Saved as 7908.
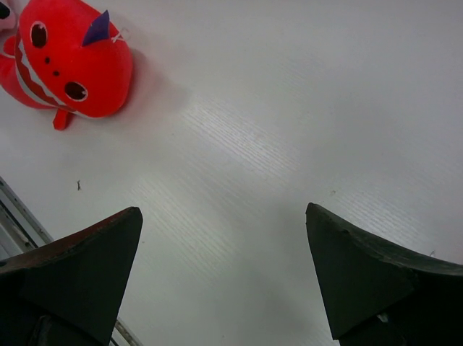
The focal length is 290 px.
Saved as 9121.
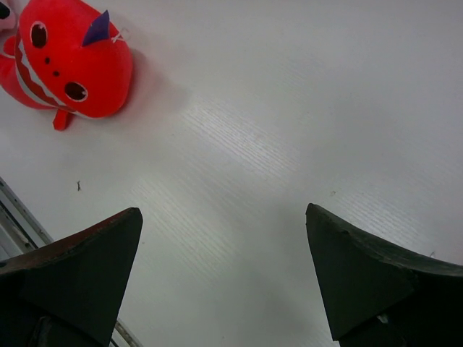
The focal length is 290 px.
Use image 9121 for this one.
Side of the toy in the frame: left.
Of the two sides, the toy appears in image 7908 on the left.
